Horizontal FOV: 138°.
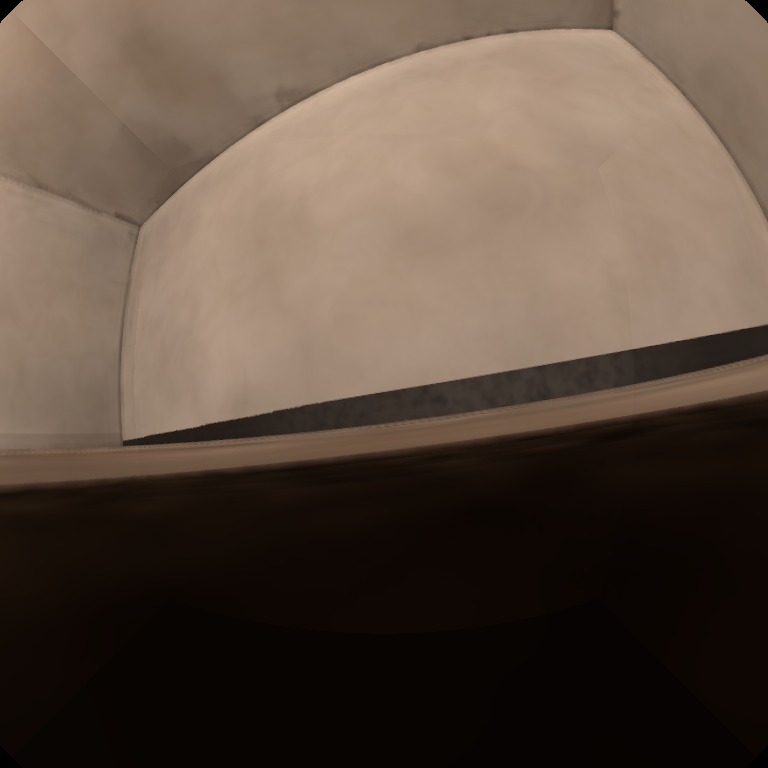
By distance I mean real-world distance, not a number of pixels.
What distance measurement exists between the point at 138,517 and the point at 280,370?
5.069ft

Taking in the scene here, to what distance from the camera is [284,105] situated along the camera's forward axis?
74.13 inches

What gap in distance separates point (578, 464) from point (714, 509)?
0.455 feet

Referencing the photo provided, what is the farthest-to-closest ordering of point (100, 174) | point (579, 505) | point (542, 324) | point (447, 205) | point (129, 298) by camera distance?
1. point (129, 298)
2. point (100, 174)
3. point (447, 205)
4. point (542, 324)
5. point (579, 505)

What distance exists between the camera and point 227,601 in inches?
2.93

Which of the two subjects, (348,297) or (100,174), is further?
(100,174)

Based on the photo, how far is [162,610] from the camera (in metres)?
0.062

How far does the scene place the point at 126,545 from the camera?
0.110 metres

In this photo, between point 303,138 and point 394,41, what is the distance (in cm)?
109.5

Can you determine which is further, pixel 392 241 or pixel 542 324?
pixel 392 241

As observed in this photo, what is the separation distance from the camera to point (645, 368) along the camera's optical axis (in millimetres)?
976

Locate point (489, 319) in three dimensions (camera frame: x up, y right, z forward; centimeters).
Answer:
(26.7, 43.7, 124.9)

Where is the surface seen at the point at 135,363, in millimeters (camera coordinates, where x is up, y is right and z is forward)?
(201, -2432, 2445)

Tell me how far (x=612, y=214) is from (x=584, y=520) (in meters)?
1.568

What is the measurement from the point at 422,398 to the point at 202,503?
1.163 m

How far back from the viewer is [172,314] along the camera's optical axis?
2187 mm

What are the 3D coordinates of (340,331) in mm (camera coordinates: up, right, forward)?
(255, -211, 1519)

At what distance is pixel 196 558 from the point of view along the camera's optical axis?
0.107 metres

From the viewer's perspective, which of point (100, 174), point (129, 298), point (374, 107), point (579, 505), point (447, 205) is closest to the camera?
point (579, 505)

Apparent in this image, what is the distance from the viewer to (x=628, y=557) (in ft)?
0.212

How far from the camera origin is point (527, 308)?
1188mm

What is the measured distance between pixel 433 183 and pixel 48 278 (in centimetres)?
363.1

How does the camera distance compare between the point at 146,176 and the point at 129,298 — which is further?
the point at 129,298
